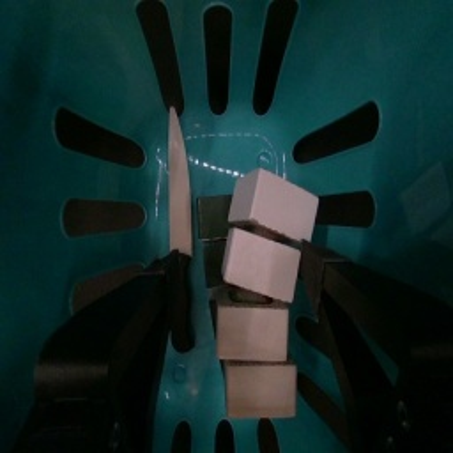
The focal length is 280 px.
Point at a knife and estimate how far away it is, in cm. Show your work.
Position in the image: (179, 197)
Endpoints: (170, 230), (190, 229)
Size in pixels = √((190 - 170)² + (230 - 229)²) = 20 px
Actual size ≈ 1.3 cm
Depth = focal length · actual size / size in pixels = 280 · 1.3 / 20 = 18.2 cm
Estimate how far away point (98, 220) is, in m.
0.151
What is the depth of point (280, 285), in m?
0.138
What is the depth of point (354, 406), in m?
0.100
